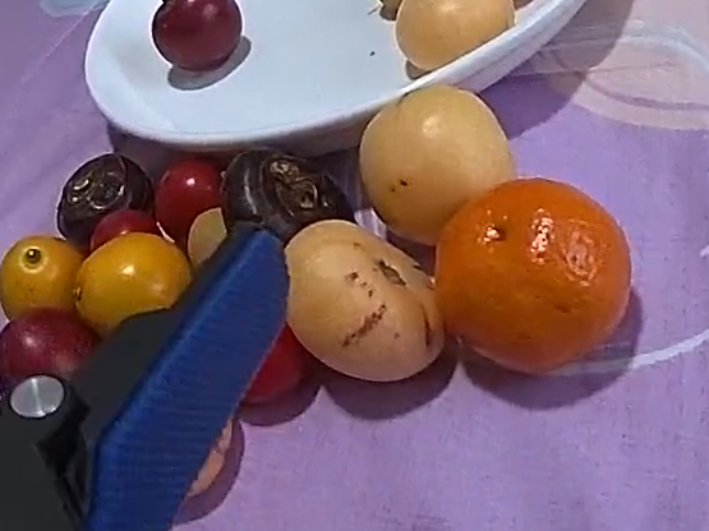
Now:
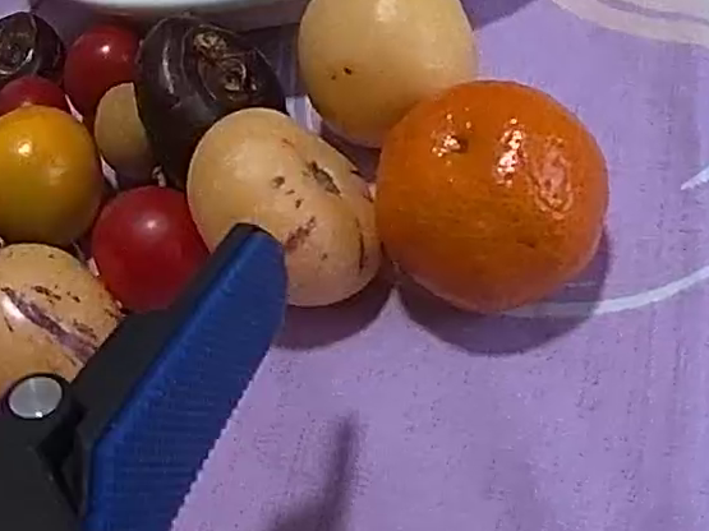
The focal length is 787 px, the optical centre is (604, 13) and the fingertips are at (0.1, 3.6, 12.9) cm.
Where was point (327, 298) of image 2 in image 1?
[401, 372]
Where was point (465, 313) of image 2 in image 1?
[520, 375]
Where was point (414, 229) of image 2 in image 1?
[467, 306]
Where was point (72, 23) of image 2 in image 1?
[155, 161]
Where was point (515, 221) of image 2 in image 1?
[549, 292]
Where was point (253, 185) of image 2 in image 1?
[332, 282]
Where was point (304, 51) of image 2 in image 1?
[365, 169]
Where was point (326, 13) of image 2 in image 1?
[381, 135]
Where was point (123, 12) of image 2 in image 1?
[202, 148]
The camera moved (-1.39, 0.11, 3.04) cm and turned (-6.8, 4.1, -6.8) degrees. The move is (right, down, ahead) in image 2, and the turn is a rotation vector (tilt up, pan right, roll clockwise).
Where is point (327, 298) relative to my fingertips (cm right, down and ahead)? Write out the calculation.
Same point in image 1: (401, 372)
Lens distortion: too large to triangulate
Depth by eye ≈ 15.0 cm
Right of the camera ≈ -5.8 cm
Down from the camera ≈ 6.0 cm
From the fingertips = (right, down, depth) − fingertips = (-5.8, 6.0, 15.0) − (0.1, 3.6, 12.9) = (-5.9, 2.4, 2.1) cm
Between the fingers? no
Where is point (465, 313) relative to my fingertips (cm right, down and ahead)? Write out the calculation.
Same point in image 1: (520, 375)
Lens distortion: too large to triangulate
Depth by eye ≈ 16.4 cm
Right of the camera ≈ -3.1 cm
Down from the camera ≈ 6.7 cm
From the fingertips = (right, down, depth) − fingertips = (-3.1, 6.7, 16.4) − (0.1, 3.6, 12.9) = (-3.2, 3.1, 3.5) cm
Between the fingers? no
